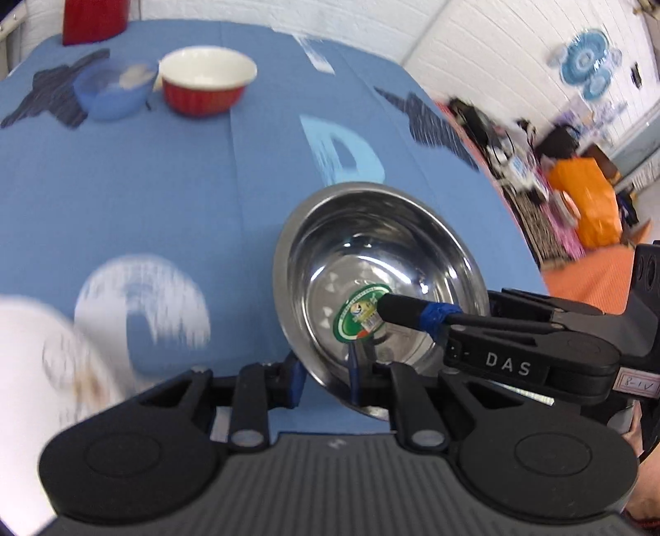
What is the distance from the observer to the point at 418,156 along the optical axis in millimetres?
425

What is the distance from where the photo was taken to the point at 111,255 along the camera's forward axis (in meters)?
0.18

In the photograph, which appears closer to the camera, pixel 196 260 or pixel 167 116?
pixel 196 260

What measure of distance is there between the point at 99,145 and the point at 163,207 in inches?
4.56

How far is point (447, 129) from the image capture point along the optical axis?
0.55m

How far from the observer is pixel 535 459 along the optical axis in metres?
0.04

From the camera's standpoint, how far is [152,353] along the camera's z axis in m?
0.17

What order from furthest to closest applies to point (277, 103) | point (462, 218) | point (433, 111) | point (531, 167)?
1. point (531, 167)
2. point (433, 111)
3. point (462, 218)
4. point (277, 103)

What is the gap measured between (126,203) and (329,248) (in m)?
0.17

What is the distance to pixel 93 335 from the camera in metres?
0.15

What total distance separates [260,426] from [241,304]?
0.16 m

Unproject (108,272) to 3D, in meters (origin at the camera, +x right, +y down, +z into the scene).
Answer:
(-0.168, -0.001, 0.177)

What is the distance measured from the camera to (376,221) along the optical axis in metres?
0.20

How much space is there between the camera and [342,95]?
16.97 inches

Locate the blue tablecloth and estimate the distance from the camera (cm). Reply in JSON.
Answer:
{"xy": [186, 186], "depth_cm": 23.8}

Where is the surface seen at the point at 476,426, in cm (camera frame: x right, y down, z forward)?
(3.2, 3.5, 6.0)

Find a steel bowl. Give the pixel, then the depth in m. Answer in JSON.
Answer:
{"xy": [371, 248], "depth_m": 0.209}

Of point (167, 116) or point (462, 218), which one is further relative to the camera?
point (462, 218)

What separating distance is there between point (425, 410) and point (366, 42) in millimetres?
805
